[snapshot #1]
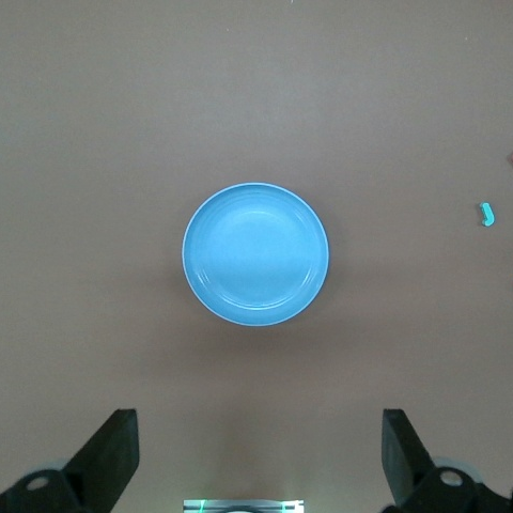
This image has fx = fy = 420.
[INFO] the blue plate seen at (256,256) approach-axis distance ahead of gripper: 419mm.
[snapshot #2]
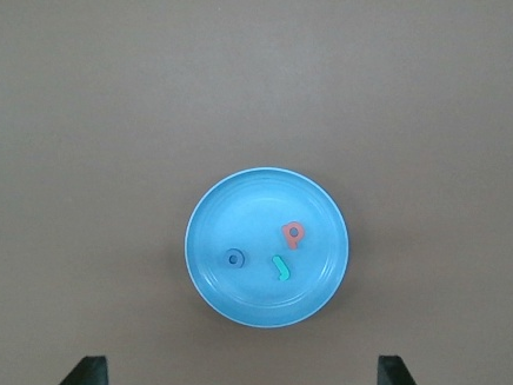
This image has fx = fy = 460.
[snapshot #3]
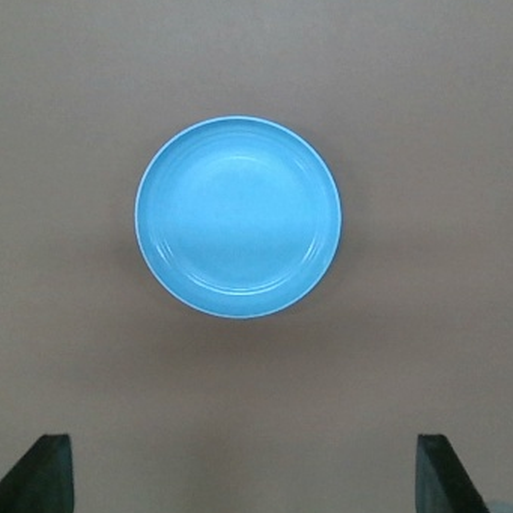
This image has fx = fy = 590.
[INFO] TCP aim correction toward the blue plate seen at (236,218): 36mm to the left, then 33mm up.
